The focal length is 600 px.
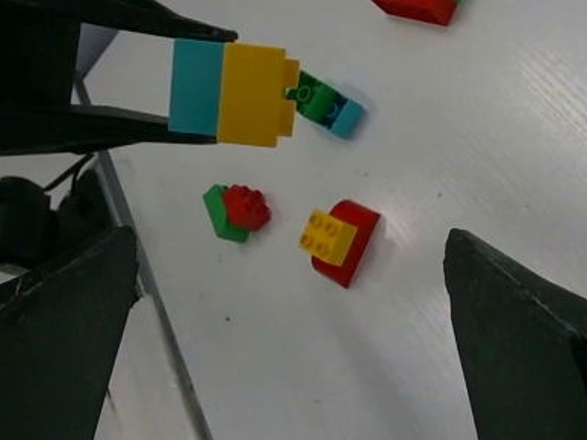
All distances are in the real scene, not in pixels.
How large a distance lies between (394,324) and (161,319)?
0.254 meters

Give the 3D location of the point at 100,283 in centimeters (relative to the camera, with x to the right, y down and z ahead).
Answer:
(-4.0, 1.3, 12.6)

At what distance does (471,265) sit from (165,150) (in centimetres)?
55.6

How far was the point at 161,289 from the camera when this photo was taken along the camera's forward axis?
60.0 cm

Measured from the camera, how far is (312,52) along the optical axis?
53.4 centimetres

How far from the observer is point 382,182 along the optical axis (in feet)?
1.504

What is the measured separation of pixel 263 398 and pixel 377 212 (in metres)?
0.175

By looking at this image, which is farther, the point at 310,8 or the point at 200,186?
the point at 200,186

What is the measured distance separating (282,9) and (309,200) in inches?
8.10

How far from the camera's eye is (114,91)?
0.743m

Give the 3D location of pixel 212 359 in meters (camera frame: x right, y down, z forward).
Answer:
(-0.071, 0.121, 0.535)

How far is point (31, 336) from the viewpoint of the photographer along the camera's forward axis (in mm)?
97

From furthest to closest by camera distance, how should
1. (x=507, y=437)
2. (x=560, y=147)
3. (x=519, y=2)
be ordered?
(x=519, y=2)
(x=560, y=147)
(x=507, y=437)

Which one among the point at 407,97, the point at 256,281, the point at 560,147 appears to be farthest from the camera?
the point at 256,281

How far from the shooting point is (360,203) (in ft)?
1.531

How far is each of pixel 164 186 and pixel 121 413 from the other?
226mm

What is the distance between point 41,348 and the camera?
10.0 cm

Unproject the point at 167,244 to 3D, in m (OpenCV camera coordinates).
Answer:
(-0.127, 0.023, 0.607)

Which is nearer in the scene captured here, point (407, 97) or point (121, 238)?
point (121, 238)

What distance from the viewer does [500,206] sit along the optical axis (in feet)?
1.291

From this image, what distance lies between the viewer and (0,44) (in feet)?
0.716

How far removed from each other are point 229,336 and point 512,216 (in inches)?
10.39
